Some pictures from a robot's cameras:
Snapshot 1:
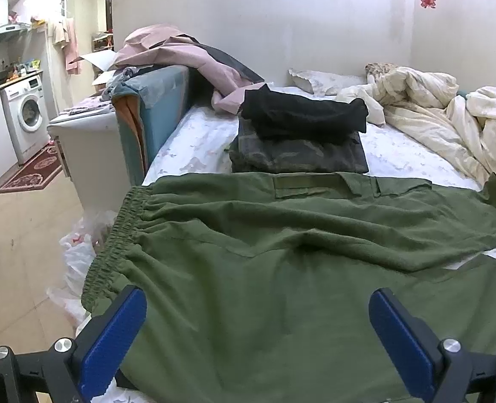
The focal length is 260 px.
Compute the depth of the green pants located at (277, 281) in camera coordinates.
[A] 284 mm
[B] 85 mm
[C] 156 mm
A

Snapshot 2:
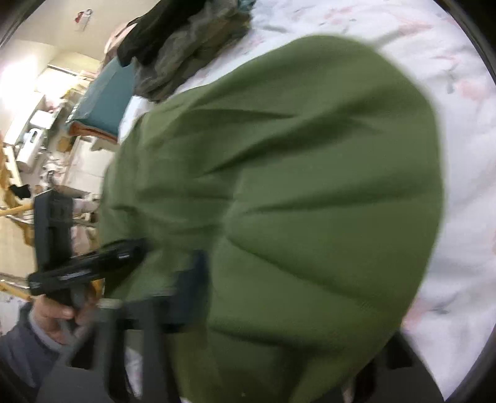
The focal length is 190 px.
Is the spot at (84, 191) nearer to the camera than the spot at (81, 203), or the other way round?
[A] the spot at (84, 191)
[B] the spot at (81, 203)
B

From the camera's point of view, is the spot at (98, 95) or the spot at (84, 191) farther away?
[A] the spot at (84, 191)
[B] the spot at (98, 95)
A

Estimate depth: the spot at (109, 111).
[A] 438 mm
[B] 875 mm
A

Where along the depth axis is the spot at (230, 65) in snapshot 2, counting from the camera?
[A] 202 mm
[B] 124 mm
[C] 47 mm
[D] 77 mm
A

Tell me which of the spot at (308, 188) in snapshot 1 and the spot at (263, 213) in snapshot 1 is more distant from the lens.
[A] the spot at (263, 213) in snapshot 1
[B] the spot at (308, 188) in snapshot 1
B

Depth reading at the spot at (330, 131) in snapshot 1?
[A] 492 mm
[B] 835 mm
A

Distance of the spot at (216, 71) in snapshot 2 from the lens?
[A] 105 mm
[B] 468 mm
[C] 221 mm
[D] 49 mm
C

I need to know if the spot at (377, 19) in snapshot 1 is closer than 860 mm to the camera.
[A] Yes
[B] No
B

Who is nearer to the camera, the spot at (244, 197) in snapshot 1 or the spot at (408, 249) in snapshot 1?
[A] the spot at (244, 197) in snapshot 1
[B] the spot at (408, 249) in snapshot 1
B

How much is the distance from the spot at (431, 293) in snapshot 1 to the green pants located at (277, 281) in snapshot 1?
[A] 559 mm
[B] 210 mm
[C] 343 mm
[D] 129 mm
B

